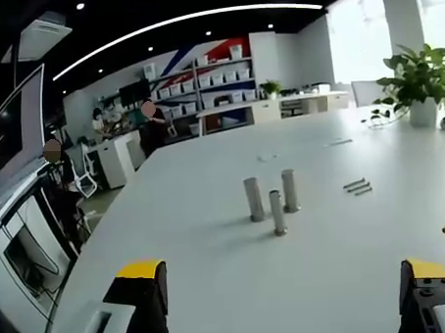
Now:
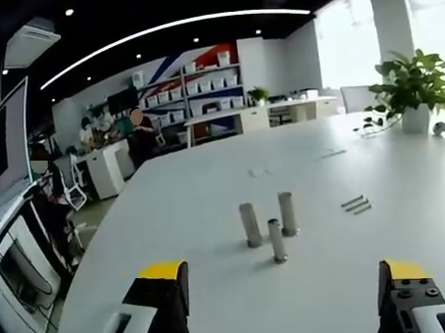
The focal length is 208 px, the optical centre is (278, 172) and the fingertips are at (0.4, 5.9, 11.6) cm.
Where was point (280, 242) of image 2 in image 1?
[281, 216]
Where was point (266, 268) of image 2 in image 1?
[266, 240]
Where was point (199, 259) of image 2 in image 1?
[202, 234]
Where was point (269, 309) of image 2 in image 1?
[266, 277]
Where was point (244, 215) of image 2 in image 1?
[249, 191]
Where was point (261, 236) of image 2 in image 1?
[263, 212]
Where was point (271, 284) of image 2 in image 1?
[271, 256]
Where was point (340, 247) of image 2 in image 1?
[340, 224]
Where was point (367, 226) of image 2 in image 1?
[368, 207]
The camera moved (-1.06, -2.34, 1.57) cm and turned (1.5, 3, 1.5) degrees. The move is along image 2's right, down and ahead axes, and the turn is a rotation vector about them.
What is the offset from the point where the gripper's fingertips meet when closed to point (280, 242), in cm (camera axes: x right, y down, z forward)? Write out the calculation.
In image 1: (281, 216)
Lens distortion: too large to triangulate
Depth ≈ 24.0 cm
Right of the camera ≈ 0.2 cm
Down from the camera ≈ 8.4 cm
Offset = (right, down, depth) − fingertips = (0.2, 8.4, 24.0) − (0.4, 5.9, 11.6) = (-0.2, 2.5, 12.4) cm
If I closed now, would that point be between the fingertips? no
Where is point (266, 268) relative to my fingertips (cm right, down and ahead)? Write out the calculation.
In image 1: (266, 240)
Lens distortion: too large to triangulate
Depth ≈ 24.3 cm
Right of the camera ≈ -1.6 cm
Down from the camera ≈ 12.2 cm
Offset = (right, down, depth) − fingertips = (-1.6, 12.2, 24.3) − (0.4, 5.9, 11.6) = (-2.0, 6.3, 12.7) cm
If I closed now, would that point be between the fingertips? no
